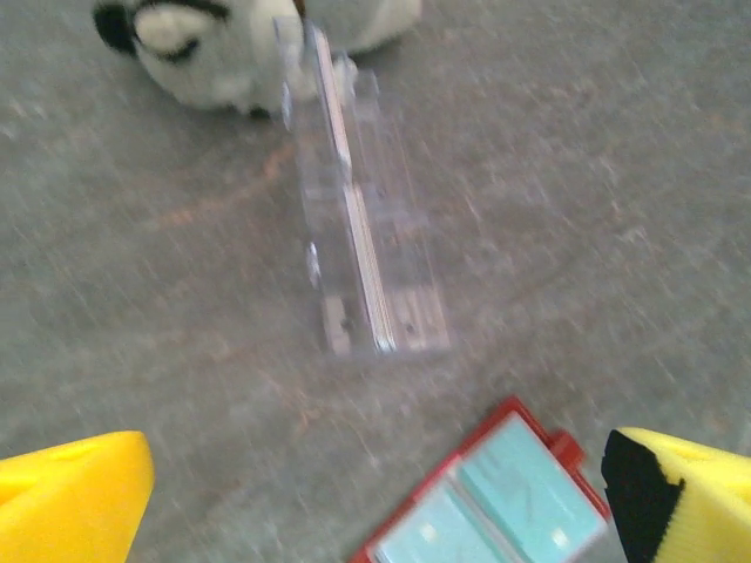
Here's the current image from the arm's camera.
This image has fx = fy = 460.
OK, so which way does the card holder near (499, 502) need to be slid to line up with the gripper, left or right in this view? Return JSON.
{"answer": "left"}
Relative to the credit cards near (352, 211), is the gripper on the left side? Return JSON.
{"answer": false}
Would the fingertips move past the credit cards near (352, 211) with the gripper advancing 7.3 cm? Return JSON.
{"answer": false}
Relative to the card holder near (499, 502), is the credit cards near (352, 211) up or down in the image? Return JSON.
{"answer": "up"}
